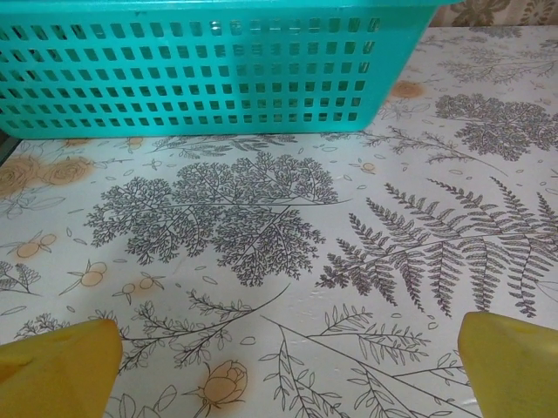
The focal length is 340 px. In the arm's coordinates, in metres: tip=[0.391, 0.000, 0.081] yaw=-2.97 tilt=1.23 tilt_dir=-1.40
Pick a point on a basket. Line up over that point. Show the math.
Basket: pixel (193, 70)
Where the gripper would land: (290, 401)
Error right in the image ≈ -0.056 m
Error up in the image ≈ 0.166 m
Image right, in the arm's axes = (cos(yaw), sin(yaw)) = (cos(-2.97), sin(-2.97)) = (-0.985, -0.171)
Image up, in the arm's axes = (-sin(yaw), cos(yaw)) = (0.171, -0.985)
Move = error right × image right + error up × image up = -0.056 × (-0.985, -0.171) + 0.166 × (0.171, -0.985) = (0.084, -0.154) m
New position = tip + move = (0.391, 0.000) + (0.084, -0.154) = (0.475, -0.154) m
Length of the move = √(0.084² + (-0.154)²) = 0.175 m
Lined up before moving (within 0.02 m)? 0.175 ≥ 0.02, so no
